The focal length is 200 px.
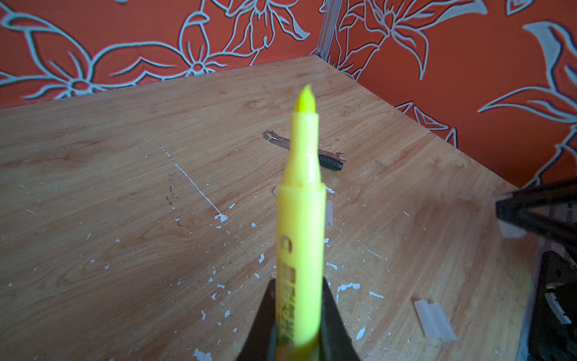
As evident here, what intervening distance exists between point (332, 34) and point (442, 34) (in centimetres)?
34.7

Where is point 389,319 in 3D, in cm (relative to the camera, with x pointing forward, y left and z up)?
(24.1, -11.5, -16.3)

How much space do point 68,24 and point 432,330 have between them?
0.695 m

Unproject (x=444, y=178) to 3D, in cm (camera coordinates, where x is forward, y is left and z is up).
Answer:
(42.1, -31.4, -0.9)

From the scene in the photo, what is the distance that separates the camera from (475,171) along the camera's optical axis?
1.496 ft

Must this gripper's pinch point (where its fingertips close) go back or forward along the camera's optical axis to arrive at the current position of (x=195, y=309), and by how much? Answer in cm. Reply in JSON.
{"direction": "forward", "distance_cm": 12.1}

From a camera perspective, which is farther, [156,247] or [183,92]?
[183,92]

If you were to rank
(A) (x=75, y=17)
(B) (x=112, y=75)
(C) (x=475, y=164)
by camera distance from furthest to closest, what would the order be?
(C) (x=475, y=164), (B) (x=112, y=75), (A) (x=75, y=17)

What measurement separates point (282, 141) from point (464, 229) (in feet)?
1.152

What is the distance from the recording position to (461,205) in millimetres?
381

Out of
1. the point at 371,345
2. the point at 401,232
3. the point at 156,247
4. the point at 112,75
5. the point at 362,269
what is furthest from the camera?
the point at 112,75

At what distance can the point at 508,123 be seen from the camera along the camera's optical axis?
0.481 metres

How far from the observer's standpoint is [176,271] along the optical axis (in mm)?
233

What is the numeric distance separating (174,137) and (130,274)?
21.5 cm

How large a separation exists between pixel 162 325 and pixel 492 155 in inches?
29.29

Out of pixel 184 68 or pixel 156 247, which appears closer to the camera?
pixel 156 247

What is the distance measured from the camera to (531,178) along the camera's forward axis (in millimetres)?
484

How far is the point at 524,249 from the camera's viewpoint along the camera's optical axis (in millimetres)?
342

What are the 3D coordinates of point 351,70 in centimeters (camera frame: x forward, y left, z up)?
(72.0, -20.6, 34.2)

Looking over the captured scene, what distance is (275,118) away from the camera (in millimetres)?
447

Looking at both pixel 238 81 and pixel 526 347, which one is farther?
pixel 238 81

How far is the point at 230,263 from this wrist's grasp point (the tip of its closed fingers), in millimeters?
181

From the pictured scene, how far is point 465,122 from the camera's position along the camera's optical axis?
53.9 cm

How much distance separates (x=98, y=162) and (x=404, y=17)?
0.749m

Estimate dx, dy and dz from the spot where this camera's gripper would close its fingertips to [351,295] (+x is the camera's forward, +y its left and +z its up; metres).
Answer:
(0.157, -0.072, -0.090)

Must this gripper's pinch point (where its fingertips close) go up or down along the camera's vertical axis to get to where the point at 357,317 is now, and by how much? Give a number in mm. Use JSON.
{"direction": "down", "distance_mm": 107}

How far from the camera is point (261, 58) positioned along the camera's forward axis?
62.7 cm
